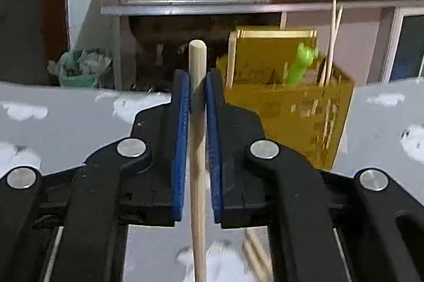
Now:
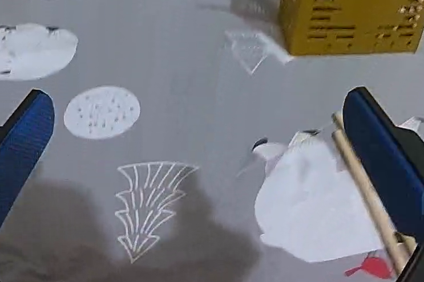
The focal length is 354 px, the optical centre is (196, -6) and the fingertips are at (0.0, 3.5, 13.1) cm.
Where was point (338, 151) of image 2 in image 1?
[245, 258]
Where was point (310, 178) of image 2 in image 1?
[221, 277]
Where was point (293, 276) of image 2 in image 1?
out of view
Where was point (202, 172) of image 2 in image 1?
[136, 273]
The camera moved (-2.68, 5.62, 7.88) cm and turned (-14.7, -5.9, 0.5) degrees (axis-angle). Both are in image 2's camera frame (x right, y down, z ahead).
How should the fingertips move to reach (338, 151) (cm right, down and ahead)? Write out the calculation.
Same point in image 1: (245, 258)
Lens distortion: too large to triangulate
Depth by eye ≈ 22.6 cm
Right of the camera ≈ 10.4 cm
Down from the camera ≈ 11.5 cm
From the fingertips = (right, down, depth) − fingertips = (10.4, 11.5, 22.6) − (0.0, 3.5, 13.1) = (10.4, 8.0, 9.5) cm
If I closed now, would that point be between the fingertips? no
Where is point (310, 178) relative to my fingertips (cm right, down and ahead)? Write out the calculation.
Same point in image 1: (221, 277)
Lens distortion: too large to triangulate
Depth by eye ≈ 20.8 cm
Right of the camera ≈ 7.7 cm
Down from the camera ≈ 12.5 cm
From the fingertips = (right, down, depth) − fingertips = (7.7, 12.5, 20.8) − (0.0, 3.5, 13.1) = (7.7, 9.0, 7.7) cm
If I closed now, would that point be between the fingertips? no
